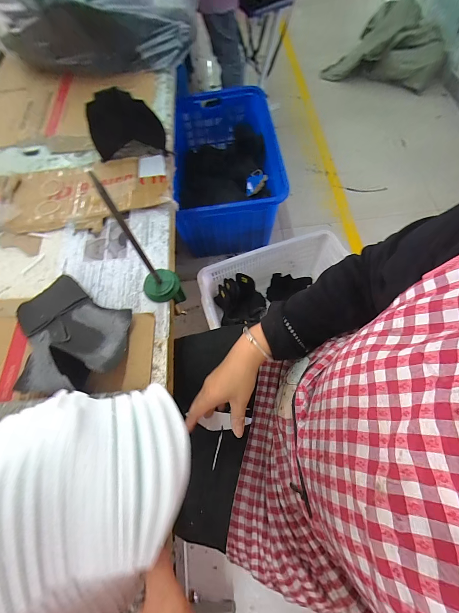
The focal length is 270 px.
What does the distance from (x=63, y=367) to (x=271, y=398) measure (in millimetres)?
326

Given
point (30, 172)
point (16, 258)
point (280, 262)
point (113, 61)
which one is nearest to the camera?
point (16, 258)

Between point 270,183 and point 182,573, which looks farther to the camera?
point 270,183

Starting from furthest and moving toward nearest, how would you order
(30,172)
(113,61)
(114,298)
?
(113,61), (30,172), (114,298)

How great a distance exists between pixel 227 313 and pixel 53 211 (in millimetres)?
725

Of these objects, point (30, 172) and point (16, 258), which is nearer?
point (16, 258)

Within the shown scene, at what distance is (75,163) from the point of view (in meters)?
0.64

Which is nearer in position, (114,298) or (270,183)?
(114,298)

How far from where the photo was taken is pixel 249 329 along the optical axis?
0.42 meters

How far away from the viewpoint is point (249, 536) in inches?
16.17

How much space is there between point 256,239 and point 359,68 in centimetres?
153.4

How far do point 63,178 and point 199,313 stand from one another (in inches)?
30.35

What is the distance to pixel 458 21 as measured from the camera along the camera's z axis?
163.4 cm

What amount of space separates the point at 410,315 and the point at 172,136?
69.9 centimetres

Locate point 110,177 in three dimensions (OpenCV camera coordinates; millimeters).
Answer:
(-264, -284, 601)

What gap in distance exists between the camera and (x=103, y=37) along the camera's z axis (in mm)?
660

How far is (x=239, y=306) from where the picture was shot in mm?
1152

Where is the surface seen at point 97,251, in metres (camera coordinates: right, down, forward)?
(-0.255, -0.105, 0.525)

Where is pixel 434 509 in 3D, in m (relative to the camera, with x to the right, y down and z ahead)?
(0.117, 0.116, 0.156)

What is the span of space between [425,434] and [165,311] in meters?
0.38

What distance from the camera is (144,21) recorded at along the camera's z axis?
0.72 metres

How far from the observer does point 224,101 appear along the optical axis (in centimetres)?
135.5

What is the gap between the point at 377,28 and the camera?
1.69 metres
